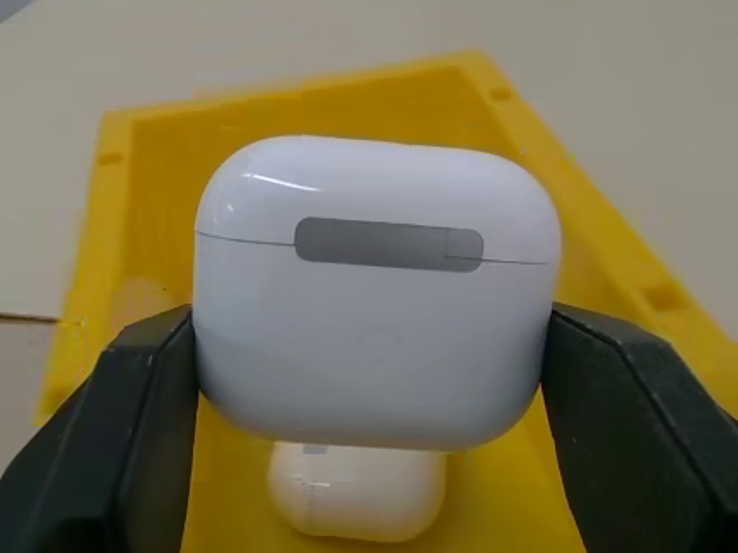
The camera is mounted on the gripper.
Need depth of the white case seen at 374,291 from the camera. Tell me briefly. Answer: From the viewpoint of this photo, the white case seen at 374,291 is 8.7 centimetres away.
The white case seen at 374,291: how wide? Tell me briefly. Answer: Edge to edge, the white case seen at 374,291 spans 4.7 centimetres.
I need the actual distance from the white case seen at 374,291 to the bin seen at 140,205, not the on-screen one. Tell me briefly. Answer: From the white case seen at 374,291 to the bin seen at 140,205 it is 10.5 centimetres.
